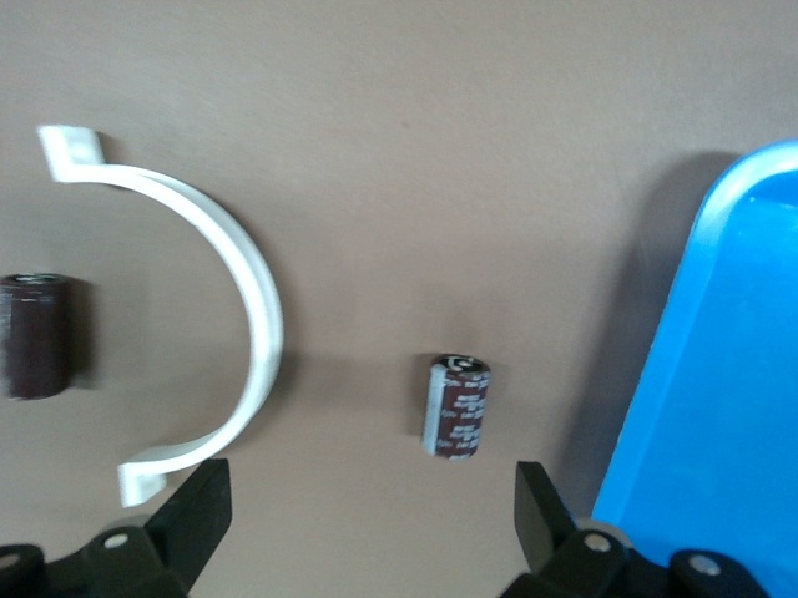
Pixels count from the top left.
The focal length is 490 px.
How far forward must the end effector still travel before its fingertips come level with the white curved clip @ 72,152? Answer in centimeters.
7.2
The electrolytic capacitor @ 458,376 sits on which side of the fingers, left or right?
right
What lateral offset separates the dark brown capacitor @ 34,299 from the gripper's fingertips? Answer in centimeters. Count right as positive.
-17.4
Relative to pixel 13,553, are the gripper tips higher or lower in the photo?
Higher
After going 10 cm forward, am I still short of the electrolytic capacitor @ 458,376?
No
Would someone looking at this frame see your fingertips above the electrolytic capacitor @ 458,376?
No
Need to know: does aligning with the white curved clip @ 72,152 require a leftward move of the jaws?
Yes
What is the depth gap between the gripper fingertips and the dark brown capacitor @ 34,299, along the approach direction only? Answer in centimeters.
8.0
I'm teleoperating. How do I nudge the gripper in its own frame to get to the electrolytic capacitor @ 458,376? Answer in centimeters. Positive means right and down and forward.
3.6, -2.2, 6.7
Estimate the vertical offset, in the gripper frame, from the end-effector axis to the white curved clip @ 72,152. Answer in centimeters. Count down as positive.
-12.8
